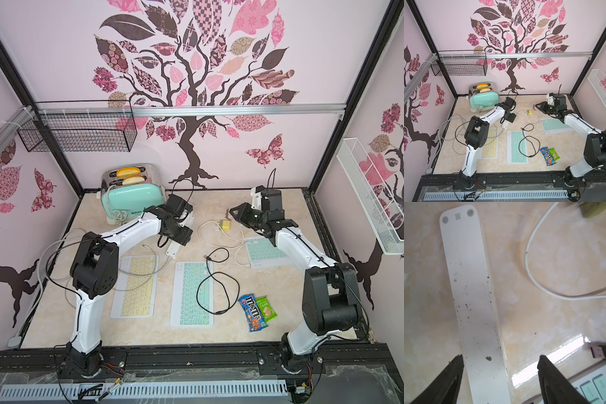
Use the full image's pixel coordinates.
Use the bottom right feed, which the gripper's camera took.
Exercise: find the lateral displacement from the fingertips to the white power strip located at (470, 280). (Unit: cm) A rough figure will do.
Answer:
left 3 centimeters
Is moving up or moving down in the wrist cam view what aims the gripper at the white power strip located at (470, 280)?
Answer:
up
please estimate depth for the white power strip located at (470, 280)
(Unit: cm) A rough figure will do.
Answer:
roughly 12 centimeters
